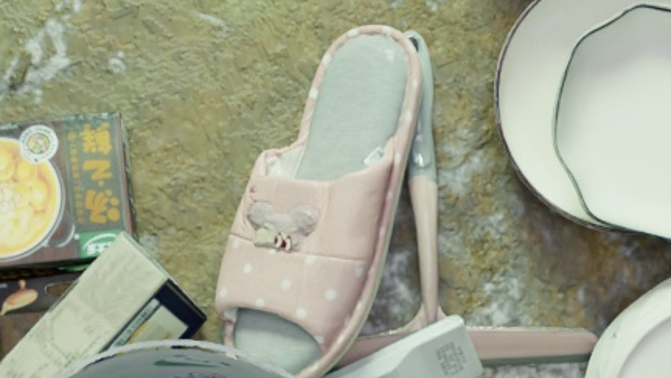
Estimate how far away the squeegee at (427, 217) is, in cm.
101.7
